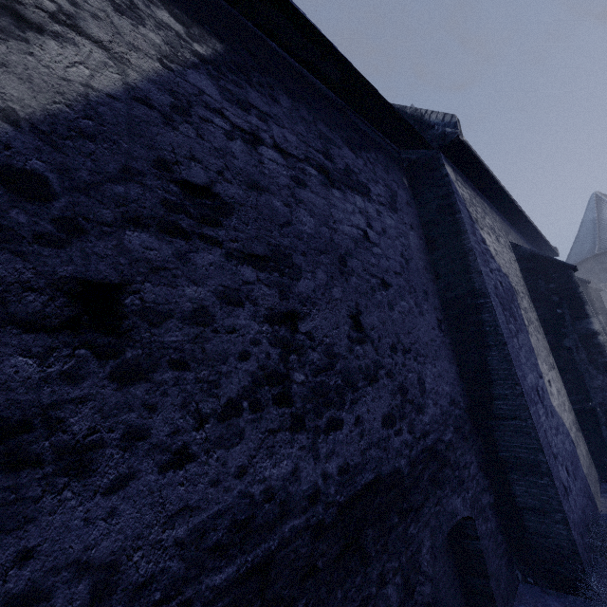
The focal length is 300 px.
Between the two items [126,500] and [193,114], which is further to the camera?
[193,114]

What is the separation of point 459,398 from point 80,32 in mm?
5690

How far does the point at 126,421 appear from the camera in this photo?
1.50m

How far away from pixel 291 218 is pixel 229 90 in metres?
1.32

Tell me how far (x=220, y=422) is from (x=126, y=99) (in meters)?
2.22

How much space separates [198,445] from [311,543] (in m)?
1.07

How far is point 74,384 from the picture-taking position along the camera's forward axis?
1.40m

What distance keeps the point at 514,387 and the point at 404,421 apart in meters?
2.42

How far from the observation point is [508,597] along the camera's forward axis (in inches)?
157

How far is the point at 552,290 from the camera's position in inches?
295

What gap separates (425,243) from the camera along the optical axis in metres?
5.55

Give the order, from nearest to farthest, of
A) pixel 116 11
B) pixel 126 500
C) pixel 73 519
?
1. pixel 73 519
2. pixel 126 500
3. pixel 116 11

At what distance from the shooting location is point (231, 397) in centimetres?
193

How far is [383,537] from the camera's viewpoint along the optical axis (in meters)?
2.54

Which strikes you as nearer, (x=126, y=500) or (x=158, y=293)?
(x=126, y=500)

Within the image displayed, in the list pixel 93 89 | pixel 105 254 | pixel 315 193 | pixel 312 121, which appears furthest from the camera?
pixel 312 121

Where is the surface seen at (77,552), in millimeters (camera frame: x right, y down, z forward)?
(-928, 1021, 1245)

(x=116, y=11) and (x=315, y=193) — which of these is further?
(x=315, y=193)

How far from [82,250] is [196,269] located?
0.63 meters

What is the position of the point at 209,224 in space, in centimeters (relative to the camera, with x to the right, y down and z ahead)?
(-69, -58, 221)

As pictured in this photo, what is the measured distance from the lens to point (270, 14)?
10.7 feet

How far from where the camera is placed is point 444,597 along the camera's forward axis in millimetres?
3592

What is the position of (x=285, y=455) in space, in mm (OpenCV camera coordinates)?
(-120, 1041, 2076)
